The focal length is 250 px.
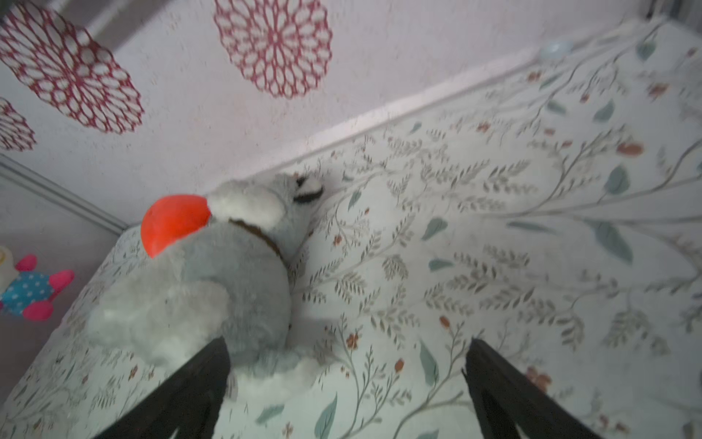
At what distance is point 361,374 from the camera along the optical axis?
0.702ft

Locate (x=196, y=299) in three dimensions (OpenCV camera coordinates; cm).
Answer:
(-11.8, 6.1, 19.0)

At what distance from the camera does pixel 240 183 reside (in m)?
0.293

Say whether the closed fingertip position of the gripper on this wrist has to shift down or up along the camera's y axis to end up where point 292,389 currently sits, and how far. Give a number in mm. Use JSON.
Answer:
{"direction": "down", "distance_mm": 77}

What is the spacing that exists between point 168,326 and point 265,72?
0.374m

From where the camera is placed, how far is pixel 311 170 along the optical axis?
424mm

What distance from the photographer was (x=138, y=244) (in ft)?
1.972

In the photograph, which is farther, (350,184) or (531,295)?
(350,184)

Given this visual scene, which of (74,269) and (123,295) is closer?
(123,295)

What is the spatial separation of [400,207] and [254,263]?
171 mm

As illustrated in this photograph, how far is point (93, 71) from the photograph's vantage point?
420 mm

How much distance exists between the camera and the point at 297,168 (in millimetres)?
458

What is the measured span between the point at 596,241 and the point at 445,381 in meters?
0.154

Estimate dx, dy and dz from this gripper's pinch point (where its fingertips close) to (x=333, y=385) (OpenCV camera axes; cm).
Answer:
(-1.3, 9.1, 12.3)

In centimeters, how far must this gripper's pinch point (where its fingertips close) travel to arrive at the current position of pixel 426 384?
13.2

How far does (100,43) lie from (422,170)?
1.753 feet

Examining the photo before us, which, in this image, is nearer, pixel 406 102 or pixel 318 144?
pixel 406 102

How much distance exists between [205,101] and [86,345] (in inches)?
18.66

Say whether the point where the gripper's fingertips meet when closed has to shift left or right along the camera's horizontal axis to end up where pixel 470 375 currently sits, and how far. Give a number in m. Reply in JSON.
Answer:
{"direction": "right", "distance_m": 0.046}

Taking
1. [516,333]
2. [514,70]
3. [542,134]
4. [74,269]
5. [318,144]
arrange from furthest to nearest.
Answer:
[74,269], [318,144], [514,70], [542,134], [516,333]

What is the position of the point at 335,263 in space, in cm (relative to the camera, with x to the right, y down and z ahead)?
(-1.5, 5.4, 29.2)

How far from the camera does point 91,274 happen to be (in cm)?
66.3

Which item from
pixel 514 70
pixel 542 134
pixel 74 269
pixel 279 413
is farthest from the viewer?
pixel 74 269

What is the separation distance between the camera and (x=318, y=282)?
0.947 feet

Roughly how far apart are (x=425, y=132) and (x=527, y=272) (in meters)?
0.216

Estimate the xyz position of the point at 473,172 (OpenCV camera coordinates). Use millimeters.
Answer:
(140, -45, 274)

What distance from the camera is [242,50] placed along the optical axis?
38.3cm
